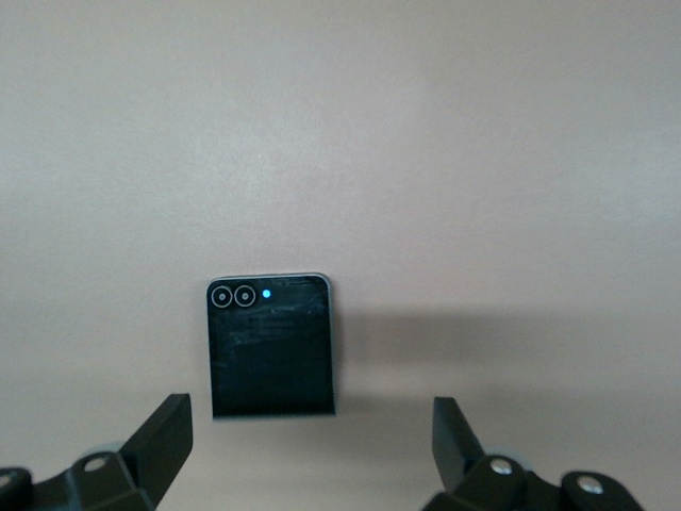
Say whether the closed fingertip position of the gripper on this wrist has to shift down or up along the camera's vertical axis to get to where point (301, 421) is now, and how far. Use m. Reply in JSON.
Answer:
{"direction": "down", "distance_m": 0.040}

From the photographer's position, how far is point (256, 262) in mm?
250

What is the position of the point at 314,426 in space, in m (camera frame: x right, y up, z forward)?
(-0.018, -0.103, 0.251)

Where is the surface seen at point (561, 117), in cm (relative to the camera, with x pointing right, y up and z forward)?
(13.1, 8.4, 24.6)

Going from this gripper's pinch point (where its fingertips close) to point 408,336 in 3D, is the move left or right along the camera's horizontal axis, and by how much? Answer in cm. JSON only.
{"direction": "right", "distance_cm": 5.0}

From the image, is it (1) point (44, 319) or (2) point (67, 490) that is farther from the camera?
(1) point (44, 319)

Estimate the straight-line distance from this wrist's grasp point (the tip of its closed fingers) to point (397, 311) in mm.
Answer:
100

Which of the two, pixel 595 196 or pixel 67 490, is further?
pixel 595 196

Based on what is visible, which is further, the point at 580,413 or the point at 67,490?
the point at 580,413

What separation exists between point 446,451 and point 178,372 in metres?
0.182

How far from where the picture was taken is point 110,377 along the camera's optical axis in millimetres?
253

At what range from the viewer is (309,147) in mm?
249

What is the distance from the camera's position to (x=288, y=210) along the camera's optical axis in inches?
9.82

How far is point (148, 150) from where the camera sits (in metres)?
0.250

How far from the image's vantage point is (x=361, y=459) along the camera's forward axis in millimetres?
251

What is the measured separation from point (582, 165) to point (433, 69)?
107 mm

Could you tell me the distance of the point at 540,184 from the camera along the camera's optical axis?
9.72 inches

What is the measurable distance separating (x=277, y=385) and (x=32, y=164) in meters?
0.203

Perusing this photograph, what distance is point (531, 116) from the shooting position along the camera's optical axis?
0.246m

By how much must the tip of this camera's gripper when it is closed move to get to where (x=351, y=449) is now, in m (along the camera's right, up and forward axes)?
(0.016, -0.058, 0.087)

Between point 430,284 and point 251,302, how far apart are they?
0.107 m

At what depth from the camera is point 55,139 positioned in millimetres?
251

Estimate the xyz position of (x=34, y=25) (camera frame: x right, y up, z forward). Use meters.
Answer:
(-0.189, 0.142, 0.250)

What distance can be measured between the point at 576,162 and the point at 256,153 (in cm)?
19.3

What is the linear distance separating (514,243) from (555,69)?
0.107 m
